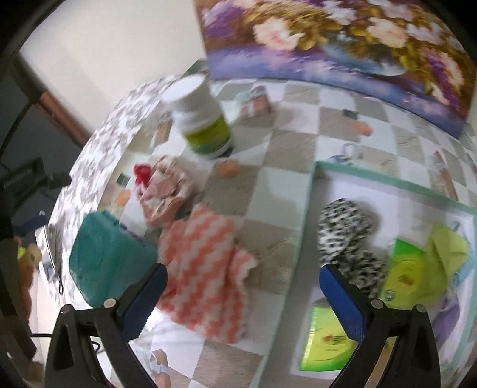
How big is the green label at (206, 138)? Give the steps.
Real size ~ 5.1 cm
Opposite edges: (190, 147), (229, 128)
Size in pixels = sqrt((229 - 190)**2 + (147 - 128)**2) = 43 px
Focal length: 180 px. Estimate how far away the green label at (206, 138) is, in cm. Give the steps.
Depth = focal length * real size / size in pixels = 180 * 5.1 / 43 = 21.3 cm
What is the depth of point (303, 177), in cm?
19.7
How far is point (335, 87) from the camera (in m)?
0.247
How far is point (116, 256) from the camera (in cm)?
11.6
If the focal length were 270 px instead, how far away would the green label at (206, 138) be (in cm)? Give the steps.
Depth = focal length * real size / size in pixels = 270 * 5.1 / 43 = 32.0 cm
